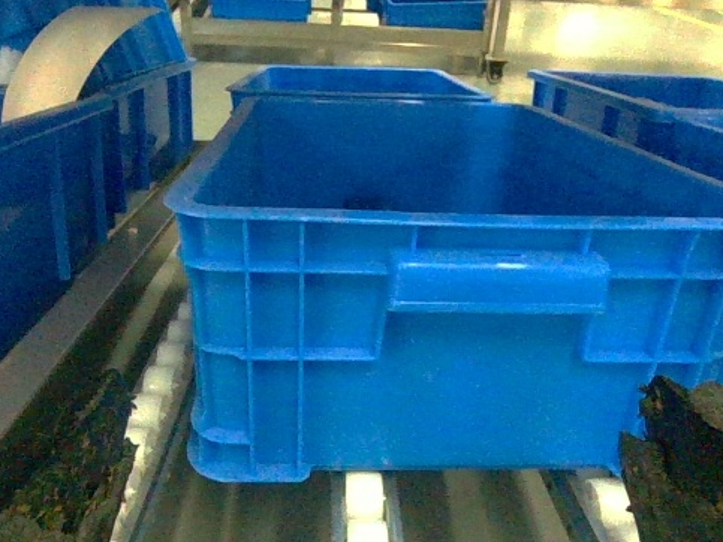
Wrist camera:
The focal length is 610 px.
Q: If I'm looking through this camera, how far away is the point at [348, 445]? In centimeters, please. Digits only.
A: 33.8
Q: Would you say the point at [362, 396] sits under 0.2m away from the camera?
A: no
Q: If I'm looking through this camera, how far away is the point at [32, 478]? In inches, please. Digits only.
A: 2.8
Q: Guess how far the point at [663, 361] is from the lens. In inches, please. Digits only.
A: 12.6
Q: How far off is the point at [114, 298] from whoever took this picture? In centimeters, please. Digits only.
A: 51.8
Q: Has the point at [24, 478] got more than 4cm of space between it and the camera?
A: yes
